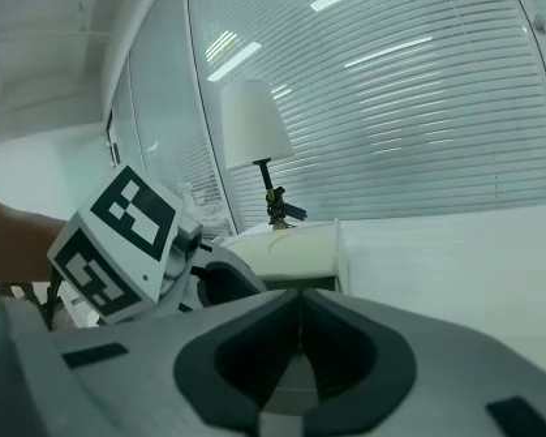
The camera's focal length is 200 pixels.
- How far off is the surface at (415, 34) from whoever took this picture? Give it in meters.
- It's roughly 0.243 meters from the lens.
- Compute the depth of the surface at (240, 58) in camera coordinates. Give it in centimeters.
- I'd estimate 55.1 centimeters.
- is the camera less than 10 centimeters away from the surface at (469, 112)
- No
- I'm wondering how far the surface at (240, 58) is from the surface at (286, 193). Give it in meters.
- Estimated: 0.506 meters.
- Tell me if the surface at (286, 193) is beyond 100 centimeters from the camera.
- No
